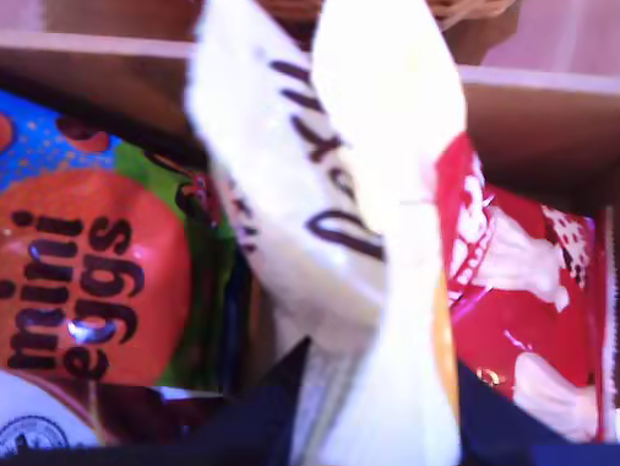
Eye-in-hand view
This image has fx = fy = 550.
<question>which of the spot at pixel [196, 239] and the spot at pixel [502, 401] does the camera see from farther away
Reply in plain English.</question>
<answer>The spot at pixel [196, 239] is more distant.</answer>
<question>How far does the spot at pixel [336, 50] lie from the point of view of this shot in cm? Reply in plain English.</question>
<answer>Looks like 9.0cm.</answer>
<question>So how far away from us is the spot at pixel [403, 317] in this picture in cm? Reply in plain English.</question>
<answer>About 7.3cm.</answer>
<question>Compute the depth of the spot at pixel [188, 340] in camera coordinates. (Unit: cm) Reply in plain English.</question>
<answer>The spot at pixel [188, 340] sits about 16.1cm away.</answer>
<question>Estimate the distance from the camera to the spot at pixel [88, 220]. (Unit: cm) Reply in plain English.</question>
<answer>That's 15.0cm.</answer>
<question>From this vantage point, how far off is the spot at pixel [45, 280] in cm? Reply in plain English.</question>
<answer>About 14.3cm from the camera.</answer>
